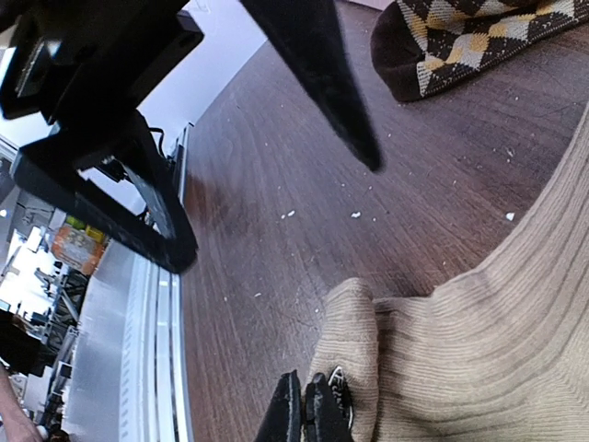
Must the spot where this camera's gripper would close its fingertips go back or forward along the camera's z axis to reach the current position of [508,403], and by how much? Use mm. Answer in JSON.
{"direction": "back", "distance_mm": 31}

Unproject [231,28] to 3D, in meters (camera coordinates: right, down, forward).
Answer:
(-0.141, -0.399, 0.559)

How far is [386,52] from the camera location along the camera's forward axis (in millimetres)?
161

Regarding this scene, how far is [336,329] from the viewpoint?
0.334 feet

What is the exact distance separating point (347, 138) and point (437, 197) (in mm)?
66

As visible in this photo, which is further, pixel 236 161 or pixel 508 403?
pixel 236 161

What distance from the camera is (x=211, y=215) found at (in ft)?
0.908

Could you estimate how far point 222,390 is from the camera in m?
0.152

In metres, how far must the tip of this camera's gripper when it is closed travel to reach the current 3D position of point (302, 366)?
0.034

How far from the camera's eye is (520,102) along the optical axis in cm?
10.4

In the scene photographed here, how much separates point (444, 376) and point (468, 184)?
0.072 m

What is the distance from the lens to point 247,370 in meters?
0.147

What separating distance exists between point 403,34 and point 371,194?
108mm

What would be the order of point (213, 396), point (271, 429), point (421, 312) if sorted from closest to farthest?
point (271, 429) < point (421, 312) < point (213, 396)

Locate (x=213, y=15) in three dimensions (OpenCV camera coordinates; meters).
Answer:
(-0.175, -0.420, 0.533)

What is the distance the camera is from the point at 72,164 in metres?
0.089

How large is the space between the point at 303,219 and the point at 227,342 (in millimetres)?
84

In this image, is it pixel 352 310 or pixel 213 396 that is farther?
pixel 213 396

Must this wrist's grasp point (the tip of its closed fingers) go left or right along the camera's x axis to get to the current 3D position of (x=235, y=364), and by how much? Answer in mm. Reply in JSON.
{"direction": "left", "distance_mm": 37}

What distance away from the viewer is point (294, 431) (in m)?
0.062

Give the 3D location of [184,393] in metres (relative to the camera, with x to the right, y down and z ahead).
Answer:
(-0.076, 0.116, 0.176)

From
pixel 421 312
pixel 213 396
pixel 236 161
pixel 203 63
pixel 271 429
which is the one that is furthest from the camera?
pixel 203 63

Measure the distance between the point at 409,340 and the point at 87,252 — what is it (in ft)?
2.832

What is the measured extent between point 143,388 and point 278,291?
171 mm

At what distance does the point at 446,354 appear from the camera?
0.080m

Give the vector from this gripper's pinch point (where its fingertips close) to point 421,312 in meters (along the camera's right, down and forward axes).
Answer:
(0.039, -0.024, 0.002)
